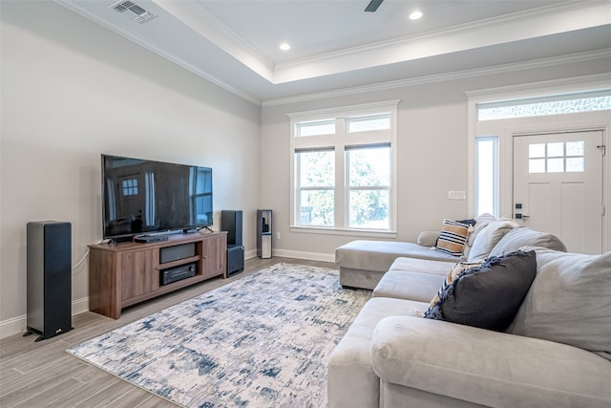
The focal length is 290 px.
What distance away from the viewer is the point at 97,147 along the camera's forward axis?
294cm

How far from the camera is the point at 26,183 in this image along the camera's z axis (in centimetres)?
243

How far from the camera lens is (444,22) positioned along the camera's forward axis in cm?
343

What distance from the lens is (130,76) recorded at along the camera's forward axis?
10.7ft

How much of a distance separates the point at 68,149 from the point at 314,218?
3610 mm

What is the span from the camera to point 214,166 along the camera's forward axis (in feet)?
14.7

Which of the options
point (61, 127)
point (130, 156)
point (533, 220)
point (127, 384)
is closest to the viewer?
point (127, 384)

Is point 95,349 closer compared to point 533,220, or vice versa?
point 95,349

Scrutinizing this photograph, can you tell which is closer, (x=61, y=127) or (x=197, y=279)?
(x=61, y=127)

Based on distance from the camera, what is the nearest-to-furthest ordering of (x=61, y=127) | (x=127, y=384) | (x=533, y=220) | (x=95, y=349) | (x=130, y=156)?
1. (x=127, y=384)
2. (x=95, y=349)
3. (x=61, y=127)
4. (x=130, y=156)
5. (x=533, y=220)

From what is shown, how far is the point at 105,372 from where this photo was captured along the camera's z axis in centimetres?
184

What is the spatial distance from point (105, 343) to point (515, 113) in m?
5.35

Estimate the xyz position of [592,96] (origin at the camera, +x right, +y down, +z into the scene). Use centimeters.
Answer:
(364, -137, 362)

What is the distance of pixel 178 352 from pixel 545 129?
4887 mm

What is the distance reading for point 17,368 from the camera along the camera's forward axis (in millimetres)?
1894

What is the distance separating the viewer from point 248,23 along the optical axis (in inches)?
135

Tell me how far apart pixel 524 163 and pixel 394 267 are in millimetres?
2645

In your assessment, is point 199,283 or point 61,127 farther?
point 199,283

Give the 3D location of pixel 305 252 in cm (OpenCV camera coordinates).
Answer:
(-1, 90, 525)

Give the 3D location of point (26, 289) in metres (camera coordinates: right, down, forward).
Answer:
(-2.38, 0.73, 2.44)

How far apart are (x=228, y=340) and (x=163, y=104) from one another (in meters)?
3.00

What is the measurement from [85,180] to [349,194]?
3656mm

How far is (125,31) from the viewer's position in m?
3.12
